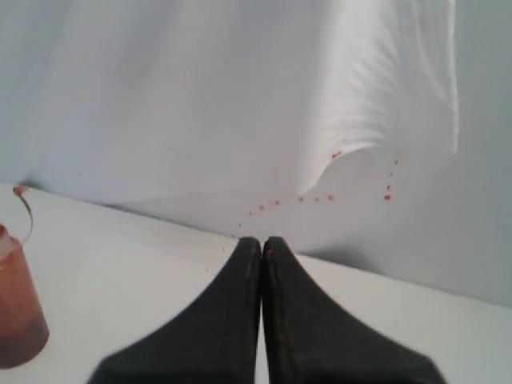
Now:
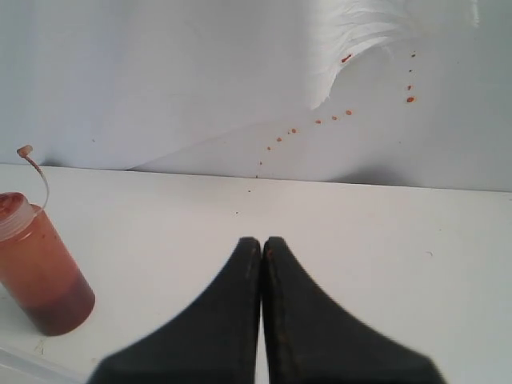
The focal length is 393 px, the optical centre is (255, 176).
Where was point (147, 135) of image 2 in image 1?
[136, 177]
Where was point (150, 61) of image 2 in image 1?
[156, 113]
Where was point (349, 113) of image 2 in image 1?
[331, 198]
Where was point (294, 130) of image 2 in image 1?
[277, 202]
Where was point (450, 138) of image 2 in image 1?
[418, 240]
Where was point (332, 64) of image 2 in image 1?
[324, 157]
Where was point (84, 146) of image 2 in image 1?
[71, 173]
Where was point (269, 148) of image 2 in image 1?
[250, 213]
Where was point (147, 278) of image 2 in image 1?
[106, 325]
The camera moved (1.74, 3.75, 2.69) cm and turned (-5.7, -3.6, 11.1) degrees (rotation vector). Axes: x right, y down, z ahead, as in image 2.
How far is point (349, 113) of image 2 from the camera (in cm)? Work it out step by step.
Same point in image 1: (331, 198)
Lens distortion: small
Corrected for the turn = (331, 198) rotated by (5.7, 3.6, -11.1) degrees = (356, 141)
Shift in y = 141 - 113 = 28 px
Pixels from centre = 141 - 176 = -35 px
Depth = (focal length * move down - pixels from centre * move ahead) / shift = (393 * 3.75 - (-35) * 2.69) / 28 = (1473.75 - (-94.15)) / 28 = 1567.9 / 28 = 56.0 cm
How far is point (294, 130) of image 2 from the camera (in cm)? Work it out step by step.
Same point in image 1: (277, 202)
Lens distortion: small
Corrected for the turn = (277, 202) rotated by (5.7, 3.6, -11.1) degrees = (303, 156)
Shift in y = 156 - 130 = 26 px
Pixels from centre = 156 - 176 = -20 px
Depth = (focal length * move down - pixels from centre * move ahead) / shift = (393 * 3.75 - (-20) * 2.69) / 26 = (1473.75 - (-53.8)) / 26 = 1527.55 / 26 = 58.8 cm
